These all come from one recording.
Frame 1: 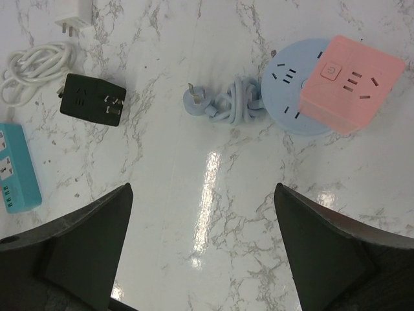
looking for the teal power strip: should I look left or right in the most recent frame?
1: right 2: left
2: left

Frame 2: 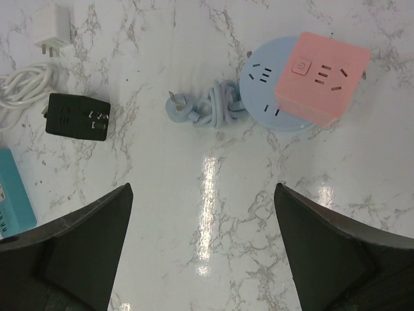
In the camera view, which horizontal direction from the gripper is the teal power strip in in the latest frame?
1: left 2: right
1: left

